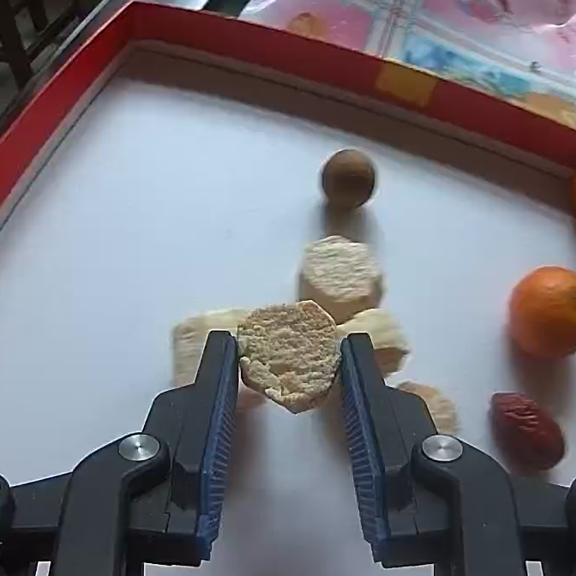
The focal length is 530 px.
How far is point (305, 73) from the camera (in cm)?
23.4
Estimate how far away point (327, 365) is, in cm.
11.3
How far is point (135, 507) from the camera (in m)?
0.069
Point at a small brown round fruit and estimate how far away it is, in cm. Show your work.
Pixel: (346, 178)
Edge pixels: (348, 148), (348, 209)
Span in the image = 209 - 148 = 61 px
True span ≈ 2.2 cm
Distance = focal length * true span / span in the image = 530 * 2.2 / 61 = 19.1 cm
